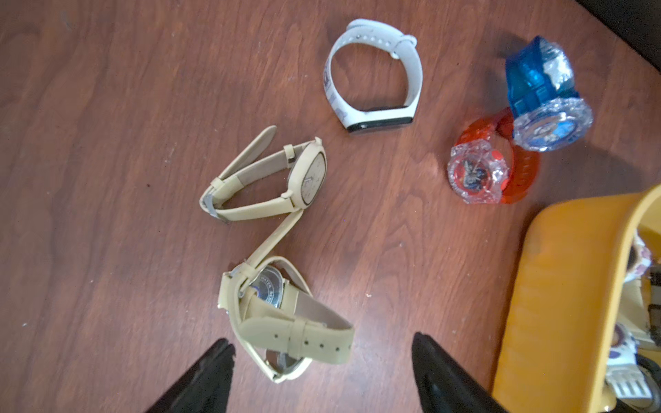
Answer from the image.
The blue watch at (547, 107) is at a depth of 14.1 centimeters.
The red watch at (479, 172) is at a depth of 15.2 centimeters.
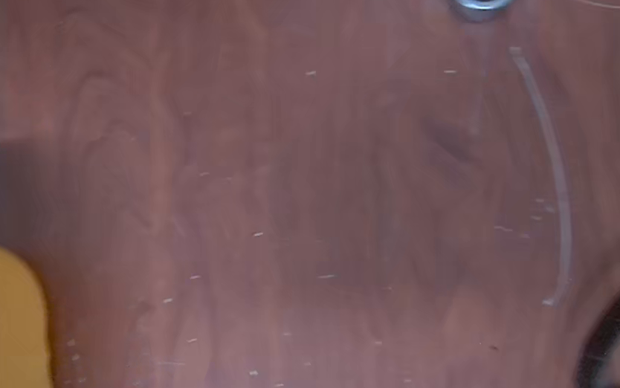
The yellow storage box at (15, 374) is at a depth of 20.6 centimeters.
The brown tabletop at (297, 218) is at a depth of 25.1 centimeters.
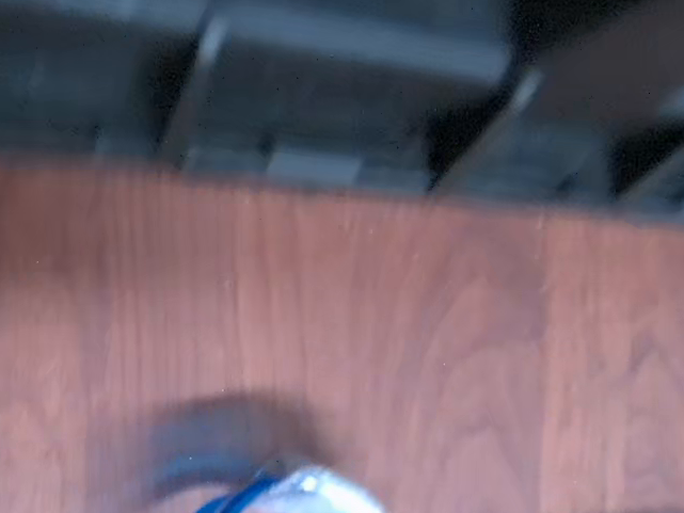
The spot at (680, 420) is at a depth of 26.2 centimeters.
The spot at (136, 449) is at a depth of 16.6 centimeters.
